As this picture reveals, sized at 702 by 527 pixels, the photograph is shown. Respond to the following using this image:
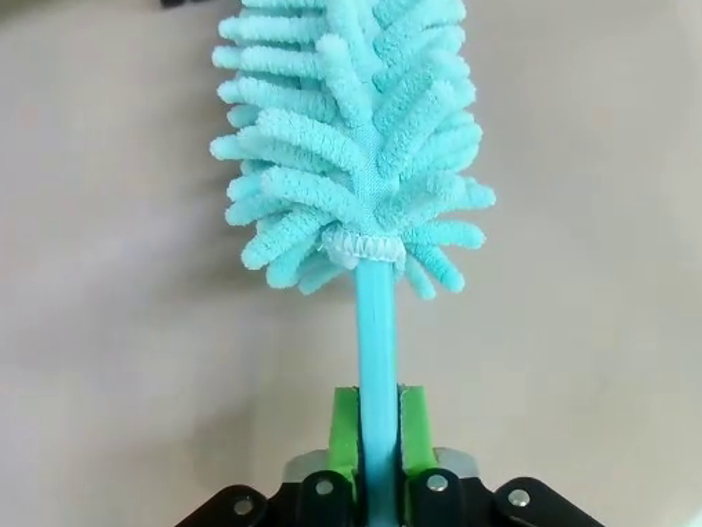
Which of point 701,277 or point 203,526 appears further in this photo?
point 701,277

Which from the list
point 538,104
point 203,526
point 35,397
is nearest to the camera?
point 203,526

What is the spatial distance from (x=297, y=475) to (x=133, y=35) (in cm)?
19.1

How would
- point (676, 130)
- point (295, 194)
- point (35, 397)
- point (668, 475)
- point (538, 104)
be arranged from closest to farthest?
1. point (295, 194)
2. point (35, 397)
3. point (538, 104)
4. point (668, 475)
5. point (676, 130)

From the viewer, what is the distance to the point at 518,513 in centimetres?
9.0

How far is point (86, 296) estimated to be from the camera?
0.181 meters

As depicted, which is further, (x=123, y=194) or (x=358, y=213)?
(x=123, y=194)

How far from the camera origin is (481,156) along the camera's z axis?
0.245 meters

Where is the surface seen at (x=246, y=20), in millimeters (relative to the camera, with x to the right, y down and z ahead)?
(-30, -68, 128)

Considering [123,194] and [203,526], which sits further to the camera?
[123,194]

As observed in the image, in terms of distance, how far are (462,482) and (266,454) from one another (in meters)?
0.119

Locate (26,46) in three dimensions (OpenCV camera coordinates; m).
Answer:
(-0.144, -0.098, 0.176)

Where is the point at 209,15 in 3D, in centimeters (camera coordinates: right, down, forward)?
(-6.5, -11.3, 20.4)

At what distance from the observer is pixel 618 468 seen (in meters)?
0.267

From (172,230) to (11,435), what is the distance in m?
0.110

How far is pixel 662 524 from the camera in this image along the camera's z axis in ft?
0.926

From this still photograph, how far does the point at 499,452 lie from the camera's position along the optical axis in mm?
237

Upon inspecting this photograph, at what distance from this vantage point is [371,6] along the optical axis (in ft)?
0.420

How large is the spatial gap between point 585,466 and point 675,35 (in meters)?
0.343

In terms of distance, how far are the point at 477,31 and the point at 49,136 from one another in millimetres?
220

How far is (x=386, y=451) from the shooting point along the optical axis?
0.123 m

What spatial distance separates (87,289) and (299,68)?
12.3cm

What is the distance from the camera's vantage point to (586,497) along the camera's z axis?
0.841ft
